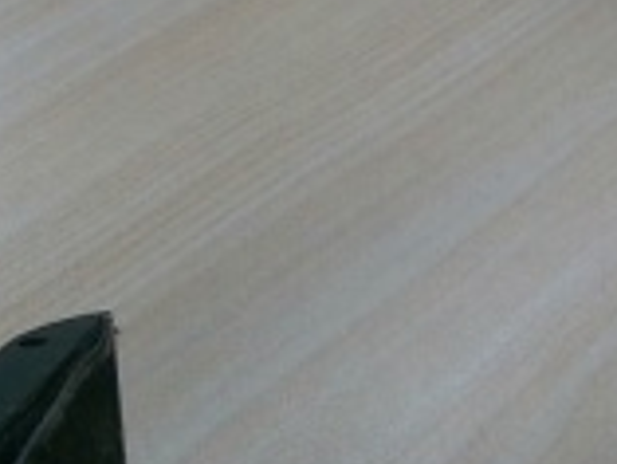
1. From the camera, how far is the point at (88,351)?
About 9 cm
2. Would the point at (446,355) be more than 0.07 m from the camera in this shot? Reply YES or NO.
YES
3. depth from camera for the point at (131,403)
About 14 cm
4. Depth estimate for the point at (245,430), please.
About 13 cm
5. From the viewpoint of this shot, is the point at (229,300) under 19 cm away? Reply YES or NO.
YES
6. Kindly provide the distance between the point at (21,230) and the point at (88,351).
About 8 cm
